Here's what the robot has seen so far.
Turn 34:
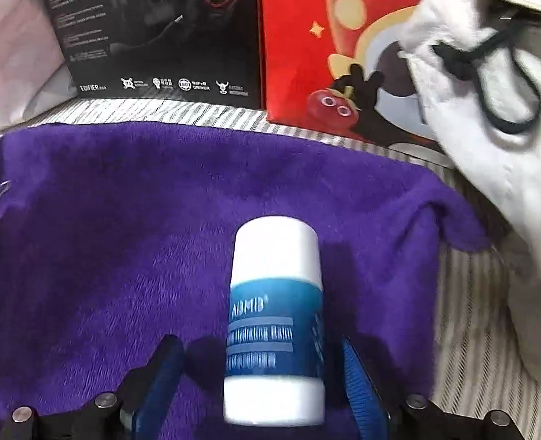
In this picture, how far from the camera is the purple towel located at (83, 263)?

It's about 146 millimeters away.

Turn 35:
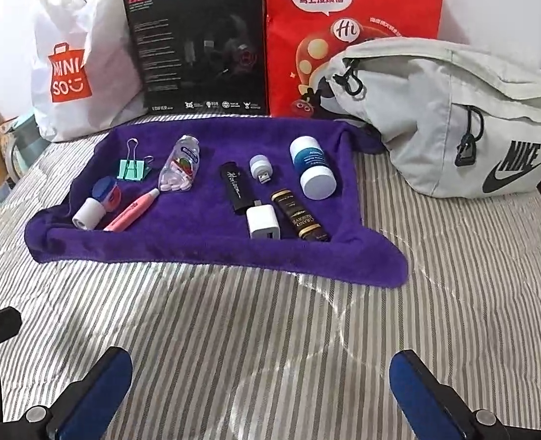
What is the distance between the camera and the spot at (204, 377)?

Maybe 203 millimeters.

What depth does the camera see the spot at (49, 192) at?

I'd estimate 376 millimeters.

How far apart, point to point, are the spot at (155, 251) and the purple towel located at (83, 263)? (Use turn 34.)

Just about 46 millimeters.

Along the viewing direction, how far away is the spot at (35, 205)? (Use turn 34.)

It's roughly 174 millimeters from the lens.

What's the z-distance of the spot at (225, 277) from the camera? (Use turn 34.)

Its depth is about 139 millimeters.

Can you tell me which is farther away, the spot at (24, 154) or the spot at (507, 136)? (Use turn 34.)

The spot at (24, 154) is more distant.

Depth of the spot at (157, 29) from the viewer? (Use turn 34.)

The spot at (157, 29) sits about 187 millimeters away.

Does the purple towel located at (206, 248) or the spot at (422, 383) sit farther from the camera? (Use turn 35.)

My answer is the purple towel located at (206, 248).

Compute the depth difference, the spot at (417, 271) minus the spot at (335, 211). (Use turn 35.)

My estimate is -43 millimeters.

